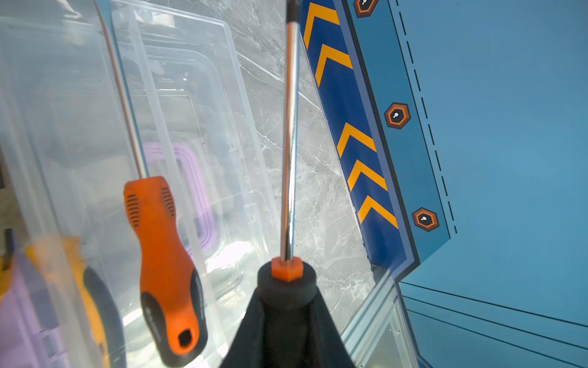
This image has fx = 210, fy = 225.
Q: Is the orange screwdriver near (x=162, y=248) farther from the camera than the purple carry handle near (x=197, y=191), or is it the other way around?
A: the purple carry handle
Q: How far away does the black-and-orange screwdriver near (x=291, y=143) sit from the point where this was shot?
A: approx. 9 cm
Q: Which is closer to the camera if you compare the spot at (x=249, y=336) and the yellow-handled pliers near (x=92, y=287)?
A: the spot at (x=249, y=336)
